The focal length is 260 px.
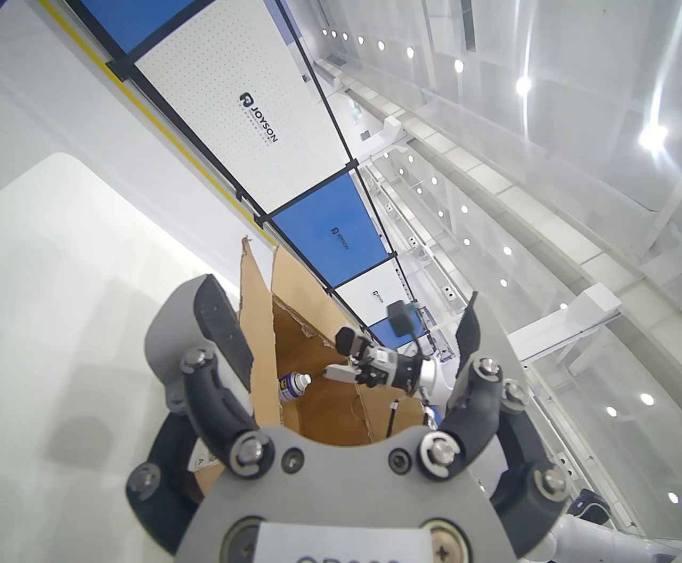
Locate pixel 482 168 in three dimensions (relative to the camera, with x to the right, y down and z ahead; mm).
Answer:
(3071, -2564, 5668)

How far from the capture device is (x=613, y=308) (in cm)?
372.9

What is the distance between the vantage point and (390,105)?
733.5cm

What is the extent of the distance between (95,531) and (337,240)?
2.997 metres

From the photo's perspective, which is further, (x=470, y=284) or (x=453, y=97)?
(x=470, y=284)

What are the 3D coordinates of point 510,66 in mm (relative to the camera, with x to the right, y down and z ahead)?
(2720, -3601, 3949)

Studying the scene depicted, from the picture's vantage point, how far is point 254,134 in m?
2.072

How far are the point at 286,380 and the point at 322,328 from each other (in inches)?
5.02

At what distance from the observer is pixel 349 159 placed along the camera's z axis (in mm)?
2438

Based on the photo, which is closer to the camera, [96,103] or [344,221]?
[96,103]

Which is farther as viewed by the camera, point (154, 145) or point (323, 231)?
point (323, 231)

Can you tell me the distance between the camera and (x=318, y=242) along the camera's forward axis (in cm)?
304.8

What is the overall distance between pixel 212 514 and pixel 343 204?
2865 millimetres

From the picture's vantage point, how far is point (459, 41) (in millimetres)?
4470

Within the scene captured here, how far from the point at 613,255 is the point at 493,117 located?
11.021ft

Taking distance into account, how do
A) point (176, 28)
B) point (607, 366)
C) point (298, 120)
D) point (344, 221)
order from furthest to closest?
1. point (607, 366)
2. point (344, 221)
3. point (298, 120)
4. point (176, 28)

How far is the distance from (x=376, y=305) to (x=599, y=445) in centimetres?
533.6

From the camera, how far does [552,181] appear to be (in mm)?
4429

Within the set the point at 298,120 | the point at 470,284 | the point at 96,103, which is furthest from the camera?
the point at 470,284

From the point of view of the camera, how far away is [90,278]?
311 millimetres

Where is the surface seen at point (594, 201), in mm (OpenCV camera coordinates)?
(4049, -1321, 3908)

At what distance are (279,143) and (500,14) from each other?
4.418 m

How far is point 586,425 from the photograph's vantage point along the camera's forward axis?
4.840m
